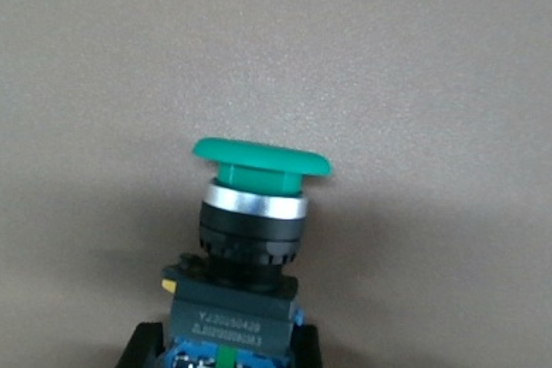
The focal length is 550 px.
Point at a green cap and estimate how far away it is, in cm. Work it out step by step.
Location: (251, 167)
Edge pixels: (256, 193), (265, 144)
Size in pixels = sqrt((265 - 256)**2 + (193 - 144)**2) = 50 px
Real size ~ 1.3 cm
Depth = focal length * real size / size in pixels = 550 * 1.3 / 50 = 14.3 cm
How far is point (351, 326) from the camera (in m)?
0.167
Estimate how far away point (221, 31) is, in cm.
17.2
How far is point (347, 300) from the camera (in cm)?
16.7
